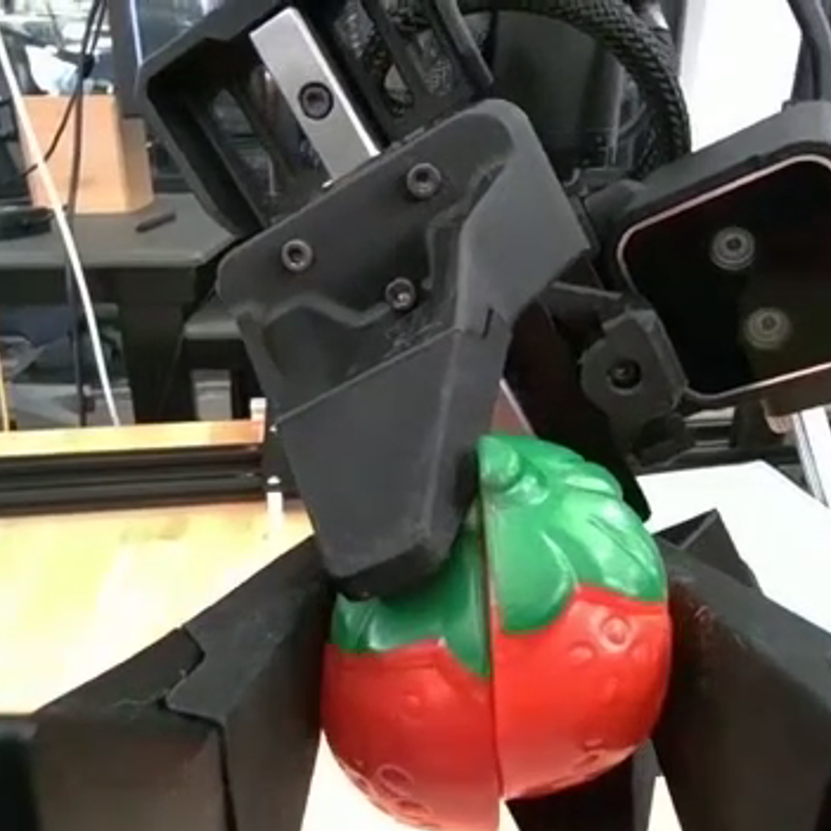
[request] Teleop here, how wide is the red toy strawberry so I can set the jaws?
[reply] Looks like 1 inch.
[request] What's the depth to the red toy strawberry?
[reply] The depth is 3 inches.
